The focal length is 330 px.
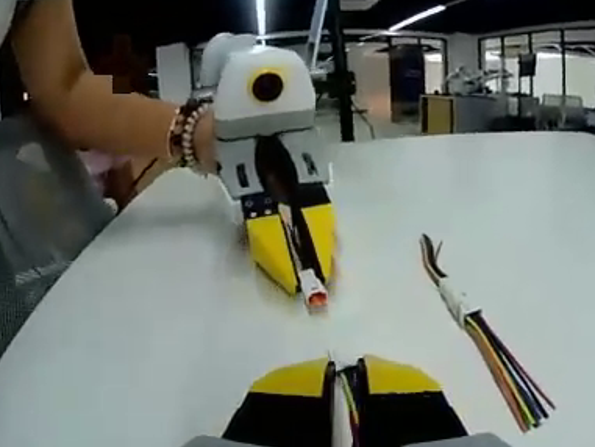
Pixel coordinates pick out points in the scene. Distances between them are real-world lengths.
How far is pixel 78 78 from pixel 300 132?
286mm

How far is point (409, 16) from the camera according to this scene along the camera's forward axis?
4807 mm

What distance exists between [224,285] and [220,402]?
96mm

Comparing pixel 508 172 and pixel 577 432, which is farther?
pixel 508 172

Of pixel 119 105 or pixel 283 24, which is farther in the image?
pixel 283 24

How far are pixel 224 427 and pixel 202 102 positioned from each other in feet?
0.88

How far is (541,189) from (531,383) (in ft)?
0.96

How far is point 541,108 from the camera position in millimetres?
3941

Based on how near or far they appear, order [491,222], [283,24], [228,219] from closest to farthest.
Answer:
[491,222]
[228,219]
[283,24]

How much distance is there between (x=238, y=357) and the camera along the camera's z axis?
148 millimetres

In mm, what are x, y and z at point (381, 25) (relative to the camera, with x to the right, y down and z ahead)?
(1428, -3595, 5065)

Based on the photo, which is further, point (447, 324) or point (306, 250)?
point (306, 250)

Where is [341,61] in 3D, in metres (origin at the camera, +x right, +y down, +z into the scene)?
(0.099, -0.400, 0.742)

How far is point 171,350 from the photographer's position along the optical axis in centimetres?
15.5

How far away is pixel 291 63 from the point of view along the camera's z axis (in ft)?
0.68

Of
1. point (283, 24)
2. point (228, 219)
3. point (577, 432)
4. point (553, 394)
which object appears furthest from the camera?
point (283, 24)

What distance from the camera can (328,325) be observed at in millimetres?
163

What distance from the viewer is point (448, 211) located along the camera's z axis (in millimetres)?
278

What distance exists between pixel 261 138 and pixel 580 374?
9.90 inches

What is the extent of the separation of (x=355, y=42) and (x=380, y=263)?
6.14 m

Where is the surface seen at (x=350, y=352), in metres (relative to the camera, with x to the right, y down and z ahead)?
(0.023, 0.060, 0.143)

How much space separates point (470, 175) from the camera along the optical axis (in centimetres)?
37.4

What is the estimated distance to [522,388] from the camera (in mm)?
99
